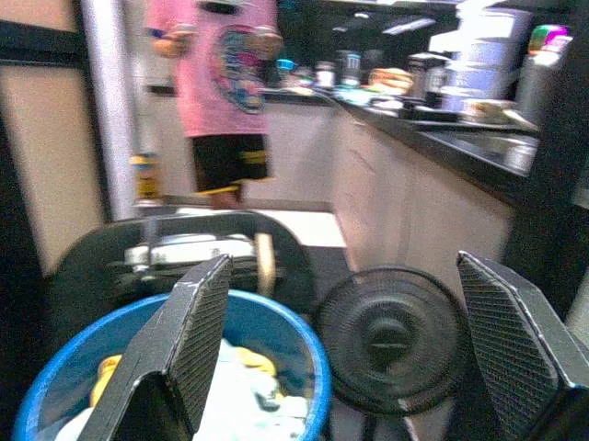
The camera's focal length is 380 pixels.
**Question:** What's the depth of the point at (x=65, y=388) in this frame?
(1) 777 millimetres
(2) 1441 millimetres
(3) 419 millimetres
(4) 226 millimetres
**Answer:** (3) 419 millimetres

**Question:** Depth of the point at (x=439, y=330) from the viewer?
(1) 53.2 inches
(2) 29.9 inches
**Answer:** (2) 29.9 inches

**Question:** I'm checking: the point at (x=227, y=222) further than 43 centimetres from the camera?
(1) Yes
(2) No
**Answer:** (1) Yes

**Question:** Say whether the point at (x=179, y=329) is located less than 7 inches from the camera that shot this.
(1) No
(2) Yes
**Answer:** (2) Yes

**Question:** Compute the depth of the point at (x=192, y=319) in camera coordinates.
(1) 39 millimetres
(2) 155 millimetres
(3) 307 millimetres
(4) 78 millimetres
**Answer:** (4) 78 millimetres

